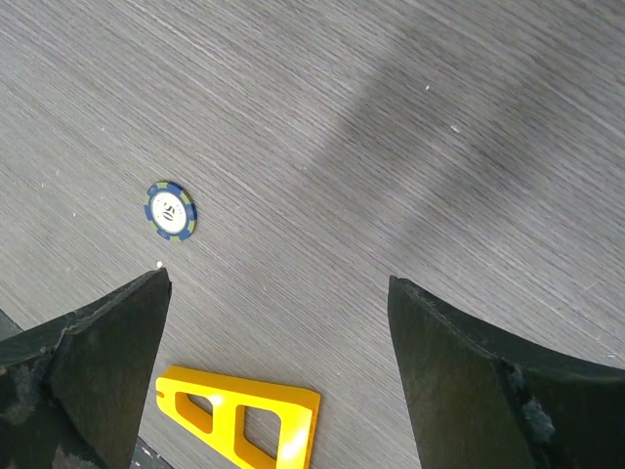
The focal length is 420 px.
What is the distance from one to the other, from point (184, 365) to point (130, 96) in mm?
197

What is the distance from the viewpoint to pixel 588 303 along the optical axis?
0.196 metres

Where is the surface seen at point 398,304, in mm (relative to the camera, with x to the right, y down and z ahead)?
(28, 22, 138)

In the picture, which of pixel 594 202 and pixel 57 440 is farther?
pixel 594 202

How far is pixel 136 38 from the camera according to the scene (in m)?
0.232

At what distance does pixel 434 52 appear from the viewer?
0.598ft

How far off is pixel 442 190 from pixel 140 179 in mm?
185

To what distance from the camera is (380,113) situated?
199mm

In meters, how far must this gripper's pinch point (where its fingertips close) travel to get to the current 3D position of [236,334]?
0.149

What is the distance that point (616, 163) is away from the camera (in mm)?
174

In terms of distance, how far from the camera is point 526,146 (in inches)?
7.19

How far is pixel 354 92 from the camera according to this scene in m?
0.200

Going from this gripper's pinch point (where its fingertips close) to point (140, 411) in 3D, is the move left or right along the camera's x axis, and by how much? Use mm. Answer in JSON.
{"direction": "left", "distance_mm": 37}

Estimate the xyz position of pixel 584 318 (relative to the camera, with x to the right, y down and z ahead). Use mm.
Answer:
(124, 38, 199)

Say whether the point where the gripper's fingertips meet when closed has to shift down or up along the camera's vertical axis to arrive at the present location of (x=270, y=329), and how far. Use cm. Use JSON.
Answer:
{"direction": "down", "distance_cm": 4.4}

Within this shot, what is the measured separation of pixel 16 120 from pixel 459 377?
0.336 m

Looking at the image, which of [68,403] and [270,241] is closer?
[68,403]

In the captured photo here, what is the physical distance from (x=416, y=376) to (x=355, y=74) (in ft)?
0.452

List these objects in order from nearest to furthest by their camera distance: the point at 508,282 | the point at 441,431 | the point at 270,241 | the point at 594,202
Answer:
the point at 441,431, the point at 594,202, the point at 508,282, the point at 270,241

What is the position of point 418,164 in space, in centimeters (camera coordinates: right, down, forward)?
(4.9, -3.3, 20.1)

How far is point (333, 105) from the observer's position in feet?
0.674

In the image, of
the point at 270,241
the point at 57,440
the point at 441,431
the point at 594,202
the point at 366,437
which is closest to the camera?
the point at 57,440

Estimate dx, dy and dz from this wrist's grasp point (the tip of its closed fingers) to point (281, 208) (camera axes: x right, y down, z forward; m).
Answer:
(-0.004, -0.032, 0.088)

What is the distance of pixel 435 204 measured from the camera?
0.205 metres

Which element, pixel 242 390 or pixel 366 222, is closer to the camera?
pixel 366 222

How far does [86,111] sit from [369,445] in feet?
0.932

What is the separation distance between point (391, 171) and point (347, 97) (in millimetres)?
41
